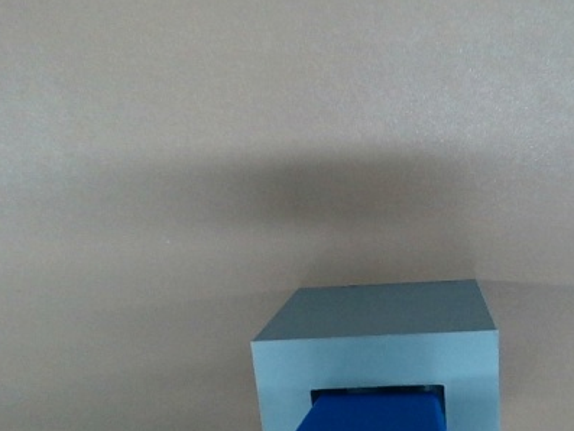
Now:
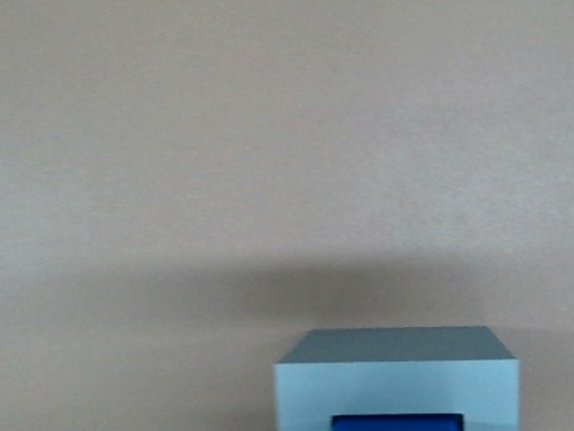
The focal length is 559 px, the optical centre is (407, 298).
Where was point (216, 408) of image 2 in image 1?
[205, 368]
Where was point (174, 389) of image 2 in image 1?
[161, 351]
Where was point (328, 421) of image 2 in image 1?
[308, 395]
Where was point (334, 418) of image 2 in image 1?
[314, 393]
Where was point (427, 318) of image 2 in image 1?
[413, 273]
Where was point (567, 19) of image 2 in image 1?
out of view
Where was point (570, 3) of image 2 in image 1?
out of view
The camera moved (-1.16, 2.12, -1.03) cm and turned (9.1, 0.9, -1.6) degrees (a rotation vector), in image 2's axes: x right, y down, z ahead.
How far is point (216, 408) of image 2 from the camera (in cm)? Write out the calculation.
In image 1: (205, 368)
Lens distortion: small
Without the rotation = (205, 368) rotated by (-9.1, -0.9, 1.6) degrees = (185, 455)
Shift in y = 455 - 408 = 47 px
Pixels from centre = 455 - 298 = 157 px
Depth = (focal length * move down - pixels from centre * move ahead) / shift = (559 * 2.12 - 157 * (-1.03)) / 47 = (1185.08 - (-161.71)) / 47 = 1346.79 / 47 = 28.7 cm
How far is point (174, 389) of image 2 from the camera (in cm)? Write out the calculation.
In image 1: (161, 351)
Lens distortion: small
Without the rotation = (161, 351) rotated by (-9.1, -0.9, 1.6) degrees = (141, 436)
Shift in y = 436 - 389 = 47 px
Pixels from centre = 436 - 298 = 138 px
Depth = (focal length * move down - pixels from centre * move ahead) / shift = (559 * 2.12 - 138 * (-1.03)) / 47 = (1185.08 - (-142.14)) / 47 = 1327.22 / 47 = 28.2 cm
